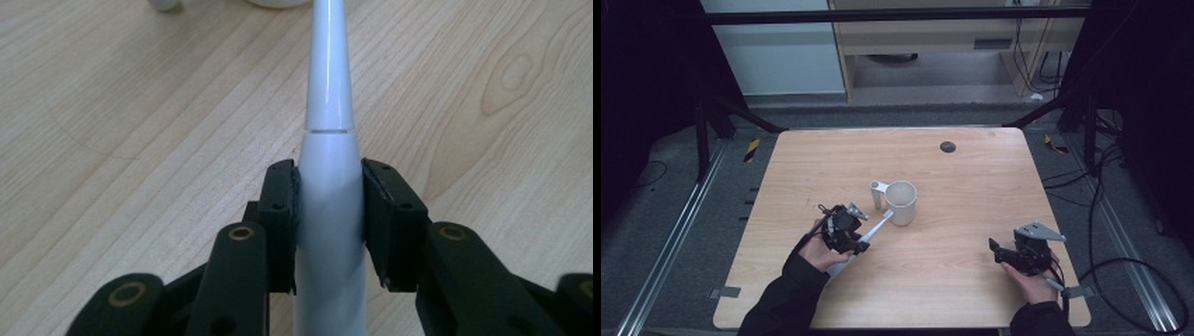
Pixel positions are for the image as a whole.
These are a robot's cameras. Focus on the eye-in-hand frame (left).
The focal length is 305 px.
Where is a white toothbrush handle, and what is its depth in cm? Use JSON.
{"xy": [329, 105], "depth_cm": 9.2}
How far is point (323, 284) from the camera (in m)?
0.093
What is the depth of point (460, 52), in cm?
16.3
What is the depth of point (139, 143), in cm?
14.8
